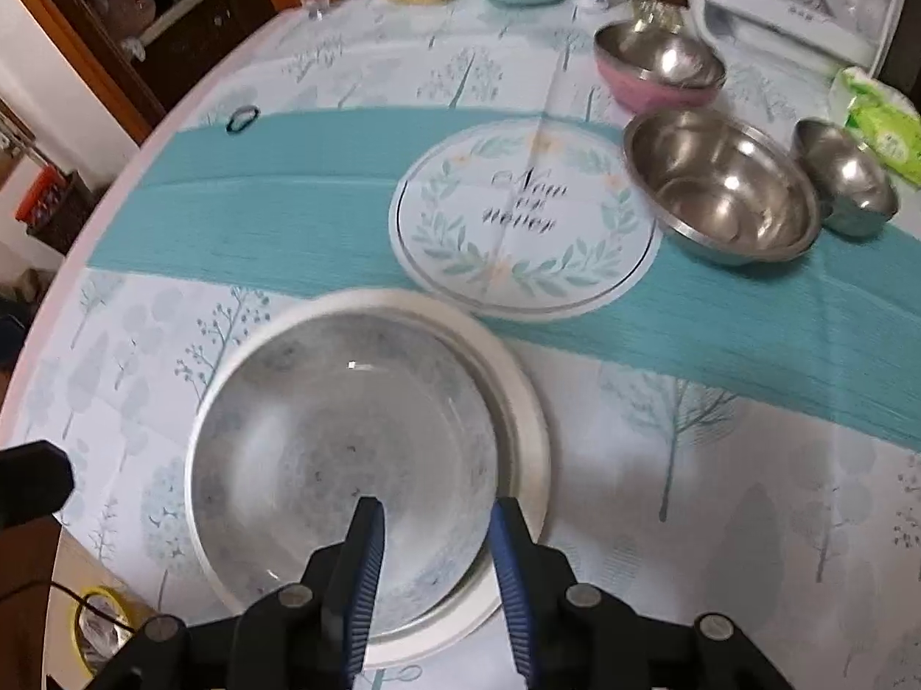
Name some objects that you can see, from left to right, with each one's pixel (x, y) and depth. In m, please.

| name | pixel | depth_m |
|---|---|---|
| black ring | [242, 117] | 0.434 |
| white round plate | [330, 412] | 0.264 |
| white round plate | [521, 441] | 0.228 |
| white round plate | [524, 219] | 0.297 |
| pink metal bowl | [645, 68] | 0.297 |
| stainless steel bowl | [654, 53] | 0.287 |
| stainless steel bowl | [729, 194] | 0.266 |

